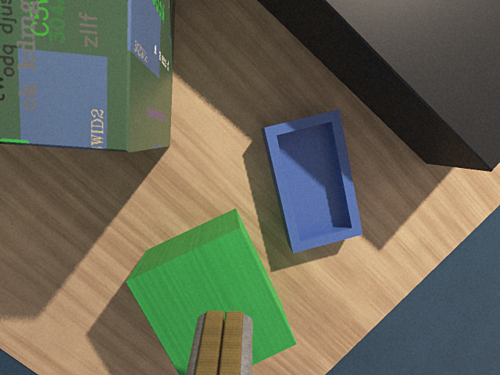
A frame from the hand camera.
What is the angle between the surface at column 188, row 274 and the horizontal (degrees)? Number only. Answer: 0
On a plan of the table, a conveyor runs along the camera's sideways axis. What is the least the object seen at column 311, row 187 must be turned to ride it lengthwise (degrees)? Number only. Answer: 76
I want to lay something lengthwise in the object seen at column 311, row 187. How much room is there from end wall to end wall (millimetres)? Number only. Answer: 65
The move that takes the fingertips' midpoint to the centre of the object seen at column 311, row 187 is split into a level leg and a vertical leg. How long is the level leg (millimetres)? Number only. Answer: 75
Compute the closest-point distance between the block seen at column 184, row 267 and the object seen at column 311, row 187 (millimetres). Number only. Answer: 20
